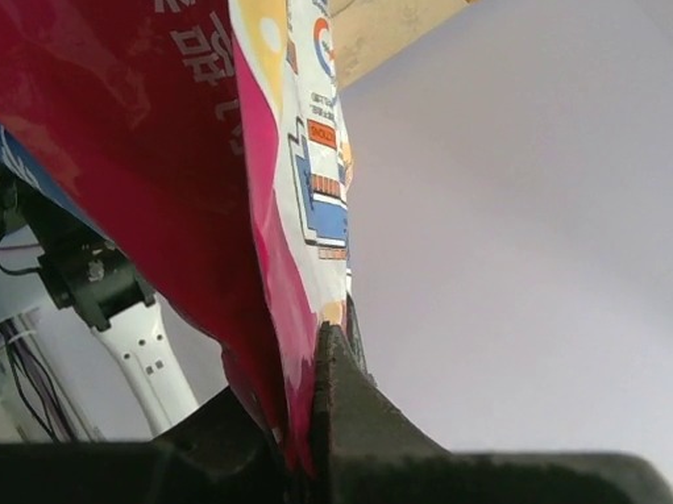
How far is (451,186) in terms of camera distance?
82.1 centimetres

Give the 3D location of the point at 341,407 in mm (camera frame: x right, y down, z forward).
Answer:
(1, 24, 88)

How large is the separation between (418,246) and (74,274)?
1.538ft

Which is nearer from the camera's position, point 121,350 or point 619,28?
point 121,350

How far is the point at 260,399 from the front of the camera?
8.7 cm

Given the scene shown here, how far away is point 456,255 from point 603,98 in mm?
322

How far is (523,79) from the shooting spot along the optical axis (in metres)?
0.83

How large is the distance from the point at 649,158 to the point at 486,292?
30.9 centimetres

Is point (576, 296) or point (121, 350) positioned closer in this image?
point (121, 350)

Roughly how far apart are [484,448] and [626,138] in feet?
1.60

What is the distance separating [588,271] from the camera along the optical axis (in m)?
0.80

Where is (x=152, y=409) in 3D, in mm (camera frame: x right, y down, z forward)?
(-180, 154, 560)

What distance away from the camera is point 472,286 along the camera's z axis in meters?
0.81

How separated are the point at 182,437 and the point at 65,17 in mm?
76

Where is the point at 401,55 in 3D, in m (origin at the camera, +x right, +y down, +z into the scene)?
(0.097, -0.295, 0.841)

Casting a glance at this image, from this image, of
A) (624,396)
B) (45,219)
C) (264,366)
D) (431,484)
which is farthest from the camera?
(624,396)

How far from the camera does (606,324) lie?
790 mm

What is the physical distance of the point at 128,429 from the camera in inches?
32.61

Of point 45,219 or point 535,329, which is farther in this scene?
point 535,329

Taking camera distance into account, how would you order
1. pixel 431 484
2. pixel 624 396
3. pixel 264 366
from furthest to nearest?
pixel 624 396 > pixel 264 366 > pixel 431 484

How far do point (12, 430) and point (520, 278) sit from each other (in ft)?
2.64

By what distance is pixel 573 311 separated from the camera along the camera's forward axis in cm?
79.4

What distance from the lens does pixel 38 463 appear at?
0.03 m
